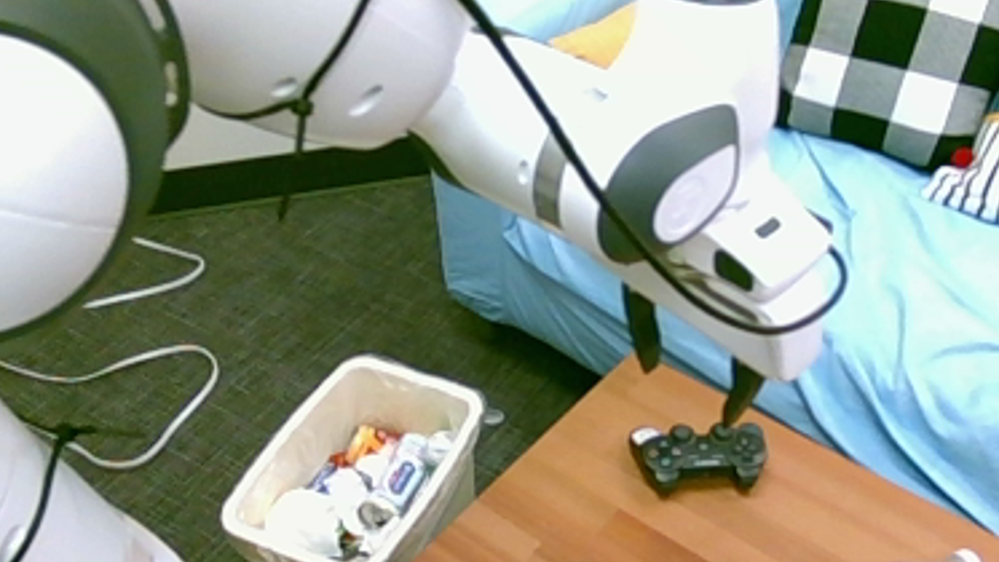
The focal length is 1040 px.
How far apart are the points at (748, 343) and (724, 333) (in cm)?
2.2
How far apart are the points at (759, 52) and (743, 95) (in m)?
0.024
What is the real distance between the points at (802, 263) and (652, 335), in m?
0.192
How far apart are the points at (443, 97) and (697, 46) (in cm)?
22.0
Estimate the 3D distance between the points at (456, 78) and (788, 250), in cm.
32.2
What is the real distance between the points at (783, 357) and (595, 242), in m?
0.178
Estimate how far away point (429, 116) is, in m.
0.394
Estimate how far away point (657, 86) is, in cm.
55.0
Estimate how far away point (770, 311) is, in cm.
66.1
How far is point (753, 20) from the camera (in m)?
0.561
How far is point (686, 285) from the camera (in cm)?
73.1
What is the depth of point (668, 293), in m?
0.755
